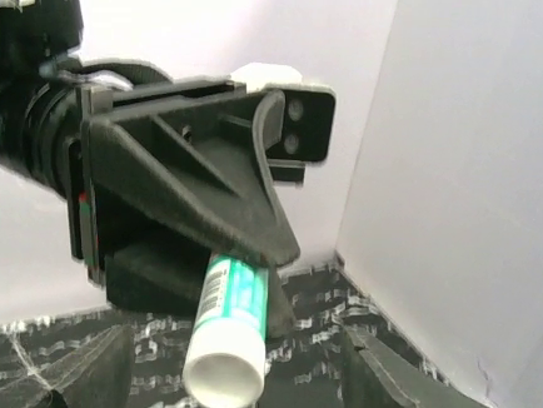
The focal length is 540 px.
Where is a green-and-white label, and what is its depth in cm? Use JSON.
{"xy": [233, 298], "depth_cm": 14.3}
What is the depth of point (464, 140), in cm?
71.2
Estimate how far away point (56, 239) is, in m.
0.738
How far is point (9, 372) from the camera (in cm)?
65.8
